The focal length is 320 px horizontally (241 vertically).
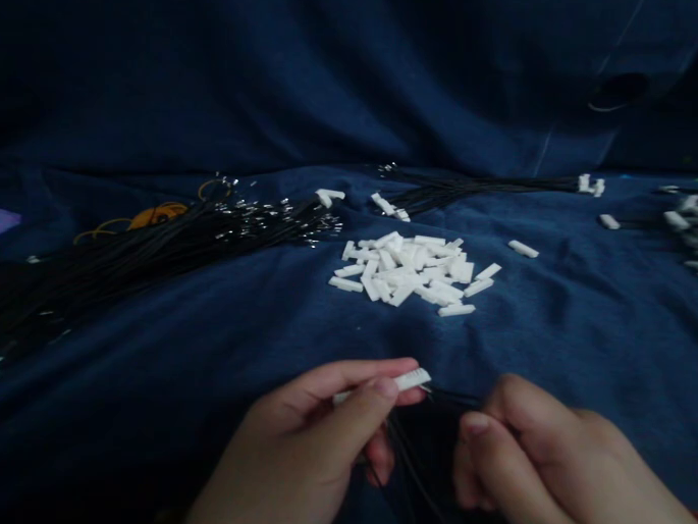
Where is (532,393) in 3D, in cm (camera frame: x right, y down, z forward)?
(8.0, 7.7, 13.9)

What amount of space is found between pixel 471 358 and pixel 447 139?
1.039 feet

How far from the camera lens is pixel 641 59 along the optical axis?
0.941 ft

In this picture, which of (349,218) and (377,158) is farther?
(377,158)

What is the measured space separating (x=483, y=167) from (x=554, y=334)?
10.94 inches

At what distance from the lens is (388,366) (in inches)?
6.75

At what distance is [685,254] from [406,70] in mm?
377

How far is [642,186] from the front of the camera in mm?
403

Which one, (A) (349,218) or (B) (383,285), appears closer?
(B) (383,285)

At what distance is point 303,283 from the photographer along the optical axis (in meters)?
0.290

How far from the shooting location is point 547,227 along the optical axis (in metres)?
0.341

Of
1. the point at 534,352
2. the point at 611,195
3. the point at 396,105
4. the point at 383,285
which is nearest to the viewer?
the point at 534,352

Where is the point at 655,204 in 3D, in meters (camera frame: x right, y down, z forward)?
(0.379, -0.095, 0.379)

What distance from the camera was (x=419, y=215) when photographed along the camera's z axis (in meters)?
0.366

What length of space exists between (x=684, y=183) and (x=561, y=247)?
0.280 m

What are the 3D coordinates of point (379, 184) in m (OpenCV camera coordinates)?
(0.038, -0.129, 0.403)

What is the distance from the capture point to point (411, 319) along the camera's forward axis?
0.258 metres

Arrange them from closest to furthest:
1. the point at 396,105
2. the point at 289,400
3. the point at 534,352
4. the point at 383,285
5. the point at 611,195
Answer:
1. the point at 289,400
2. the point at 534,352
3. the point at 383,285
4. the point at 396,105
5. the point at 611,195

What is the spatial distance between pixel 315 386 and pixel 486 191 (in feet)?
1.147

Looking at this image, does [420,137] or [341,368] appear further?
[420,137]

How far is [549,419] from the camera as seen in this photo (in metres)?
0.127

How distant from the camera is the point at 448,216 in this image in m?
0.360

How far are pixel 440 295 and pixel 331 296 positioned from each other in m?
0.093
